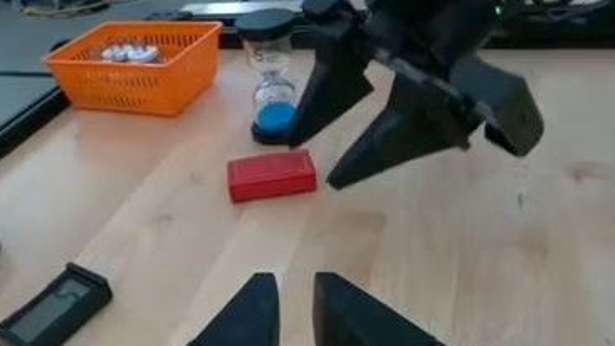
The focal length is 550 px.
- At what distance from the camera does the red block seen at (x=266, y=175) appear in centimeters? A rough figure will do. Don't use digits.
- thirty-eight centimetres
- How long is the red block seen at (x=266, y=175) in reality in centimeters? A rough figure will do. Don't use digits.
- six centimetres
